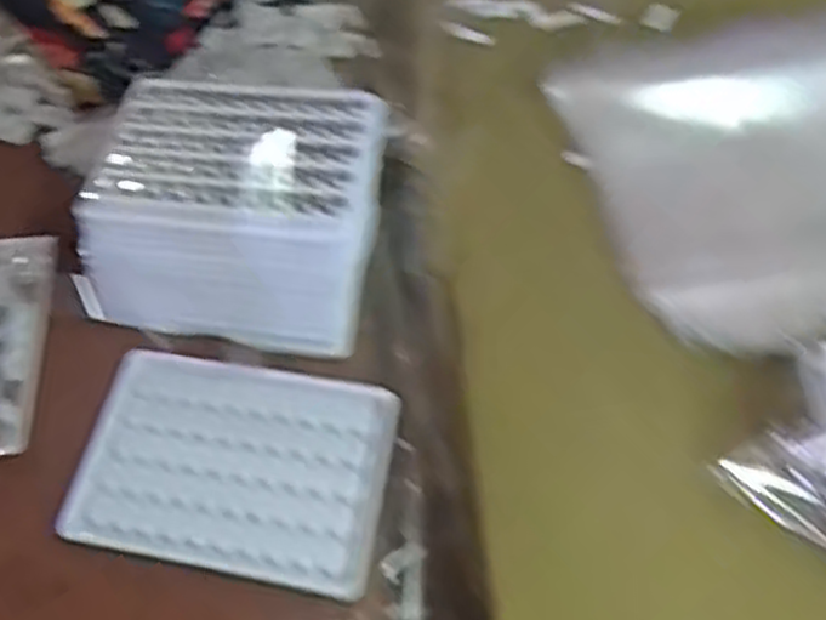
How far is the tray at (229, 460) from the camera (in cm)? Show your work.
Edges: (88, 441), (383, 506)
Actual size: about 13.4 cm
Apparent size = sqrt((383 - 88)^2 + (506 - 441)^2) = 302 px
Focal length: about 960 px
Depth = focal length * actual size / apparent size = 960 * 13.4 / 302 = 42.6 cm
